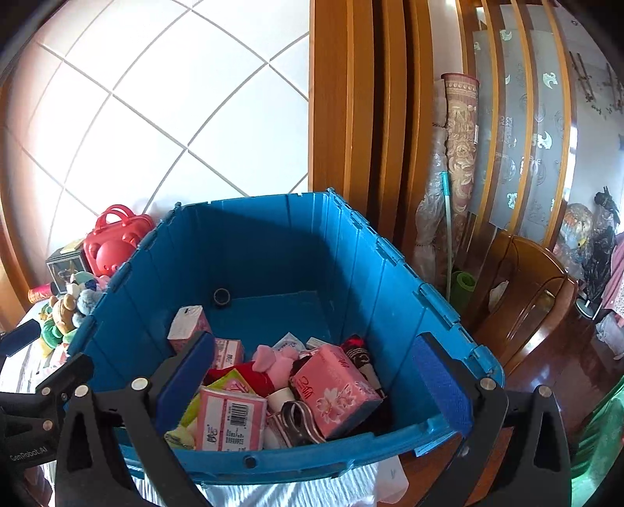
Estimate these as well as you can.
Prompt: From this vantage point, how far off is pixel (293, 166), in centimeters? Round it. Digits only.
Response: 85

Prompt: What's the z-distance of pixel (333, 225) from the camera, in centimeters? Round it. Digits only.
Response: 54

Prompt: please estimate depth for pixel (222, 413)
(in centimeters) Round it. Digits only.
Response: 24

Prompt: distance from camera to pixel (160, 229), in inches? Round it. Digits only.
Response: 16

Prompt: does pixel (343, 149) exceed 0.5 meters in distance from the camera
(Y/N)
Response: Y.

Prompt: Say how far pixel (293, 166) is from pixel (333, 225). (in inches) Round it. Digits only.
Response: 17

